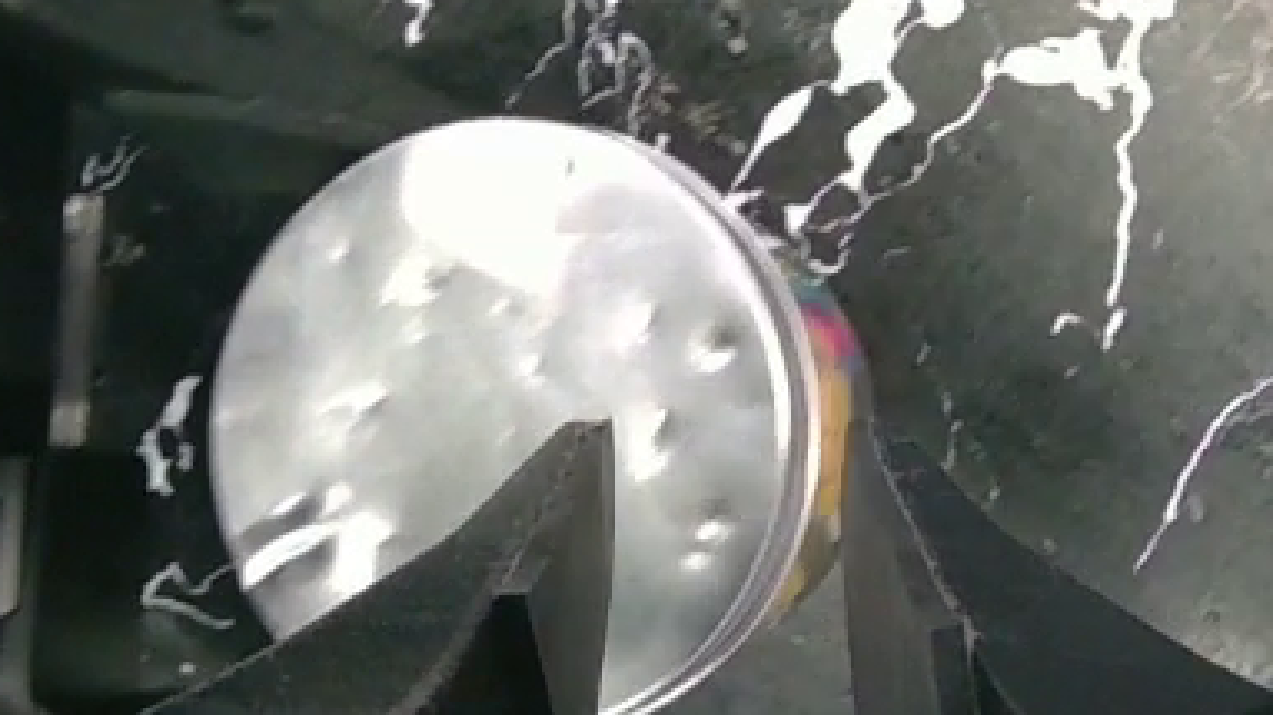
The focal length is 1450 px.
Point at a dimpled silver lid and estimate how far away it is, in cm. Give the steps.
Pixel: (510, 284)
Opposite edges: (230, 322), (808, 488)
Size in the image = √((808 − 230)² + (488 − 322)²) = 601 px
Real size ≈ 8.2 cm
Depth = focal length × real size / size in the image = 1450 × 8.2 / 601 = 19.8 cm
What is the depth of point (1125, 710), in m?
0.074
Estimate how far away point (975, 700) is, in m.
0.076
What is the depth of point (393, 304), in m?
0.191
